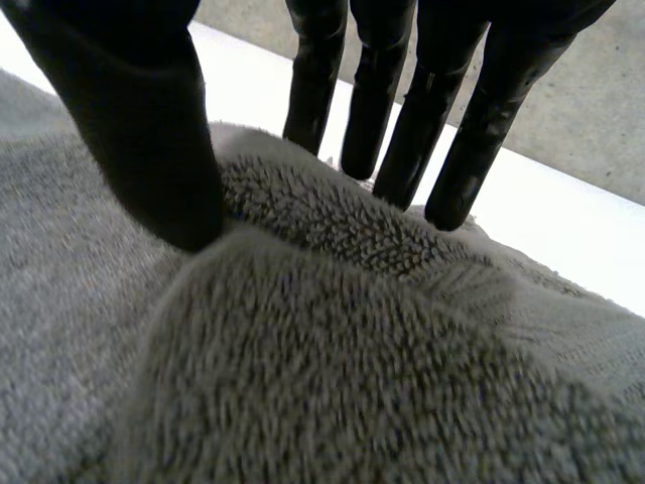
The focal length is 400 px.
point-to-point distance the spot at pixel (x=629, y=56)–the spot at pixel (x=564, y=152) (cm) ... 11.2
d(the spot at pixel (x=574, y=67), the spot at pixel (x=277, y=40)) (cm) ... 40.9
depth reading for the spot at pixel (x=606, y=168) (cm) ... 46.4
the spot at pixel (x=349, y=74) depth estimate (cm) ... 57.7
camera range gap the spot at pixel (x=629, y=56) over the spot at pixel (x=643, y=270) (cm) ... 10.9
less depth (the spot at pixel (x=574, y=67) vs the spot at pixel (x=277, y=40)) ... spot at pixel (x=574, y=67)
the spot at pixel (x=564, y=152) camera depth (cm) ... 47.9
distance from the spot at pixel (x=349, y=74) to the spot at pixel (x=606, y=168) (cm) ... 35.3
